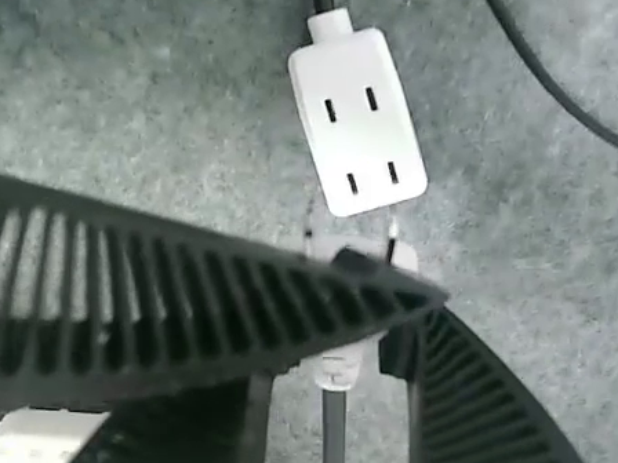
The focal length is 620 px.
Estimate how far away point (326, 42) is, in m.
0.170
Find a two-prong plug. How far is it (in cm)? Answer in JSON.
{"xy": [341, 363], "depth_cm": 11.9}
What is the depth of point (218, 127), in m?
0.194
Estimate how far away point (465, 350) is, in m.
0.107
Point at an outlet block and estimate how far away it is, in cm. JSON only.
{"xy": [356, 141], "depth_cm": 17.6}
